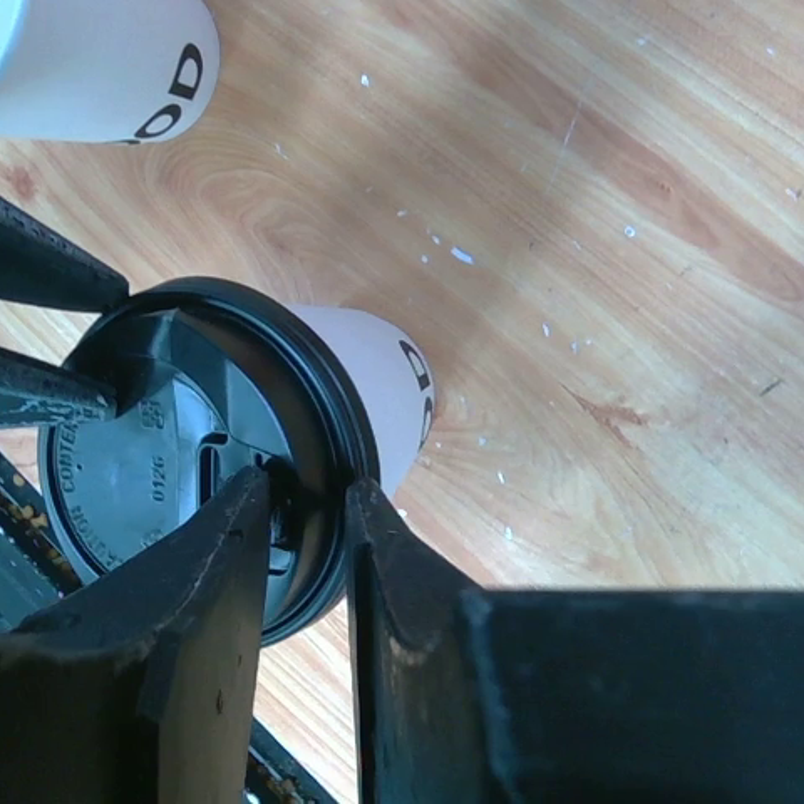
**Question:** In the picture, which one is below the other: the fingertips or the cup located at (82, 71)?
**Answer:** The fingertips.

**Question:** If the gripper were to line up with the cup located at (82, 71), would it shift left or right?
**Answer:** Left.

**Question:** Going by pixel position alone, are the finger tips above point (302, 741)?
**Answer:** Yes.

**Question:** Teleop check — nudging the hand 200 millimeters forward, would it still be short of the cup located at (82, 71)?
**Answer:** No.

